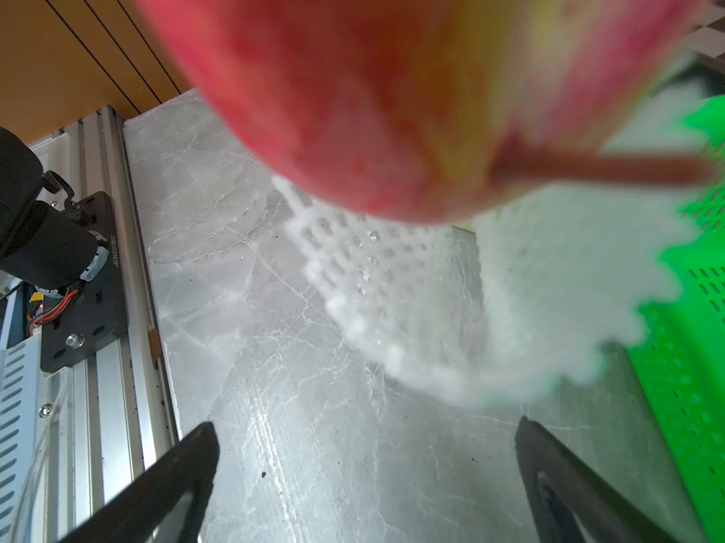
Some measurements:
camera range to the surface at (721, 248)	21.0 cm
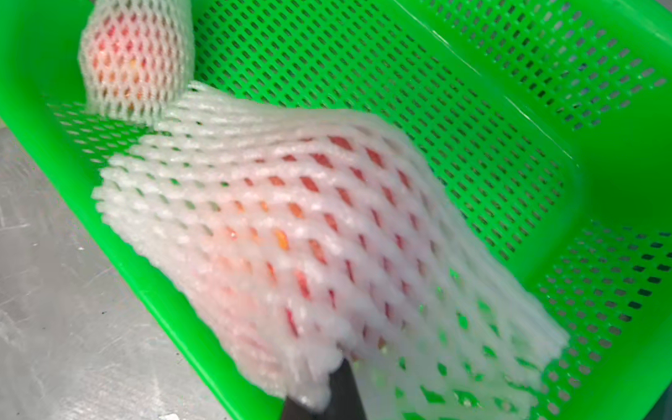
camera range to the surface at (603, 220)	26.4 cm
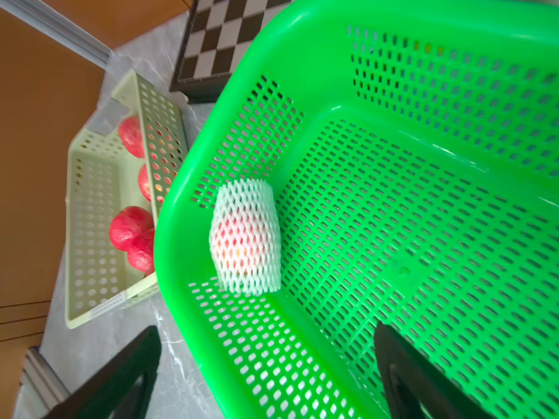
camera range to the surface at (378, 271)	21.3 cm
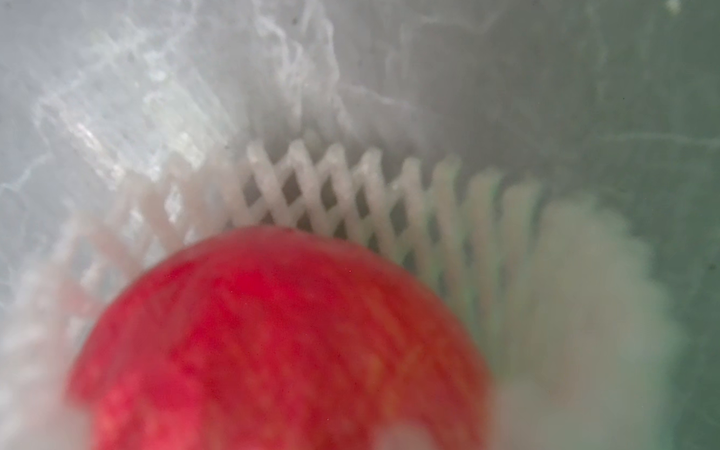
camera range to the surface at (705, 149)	9.2 cm
